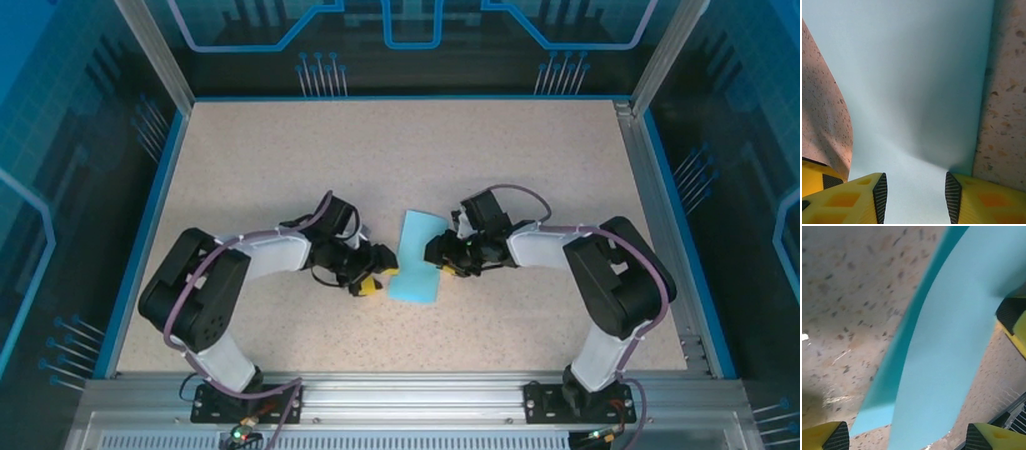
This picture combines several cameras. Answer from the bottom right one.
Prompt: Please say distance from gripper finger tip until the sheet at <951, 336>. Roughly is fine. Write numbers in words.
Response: Six centimetres.

